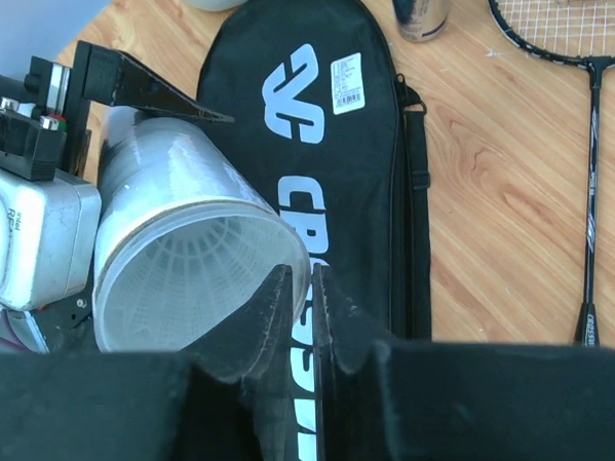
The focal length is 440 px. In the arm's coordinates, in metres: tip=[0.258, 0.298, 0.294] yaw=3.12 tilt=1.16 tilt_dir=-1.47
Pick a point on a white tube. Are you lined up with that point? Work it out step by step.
White tube: at (179, 254)
Spot straight below the gripper: (384, 316)
Error right in the image ~ -0.048 m
Error up in the image ~ 0.012 m
Image right, in the arm's axes = (cos(yaw), sin(yaw)) = (cos(3.12), sin(3.12)) = (-1.000, 0.022)
Image up, in the arm's axes = (-sin(yaw), cos(yaw)) = (-0.022, -1.000)
Move = error right * image right + error up * image up = -0.048 * (-1.000, 0.022) + 0.012 * (-0.022, -1.000) = (0.048, -0.013) m
New position = tip + move = (0.258, 0.298) + (0.048, -0.013) = (0.306, 0.285) m
Length of the move = sqrt(0.048**2 + (-0.013)**2) = 0.050 m
Lined up (within 0.02 m)? 0.050 >= 0.02, so no
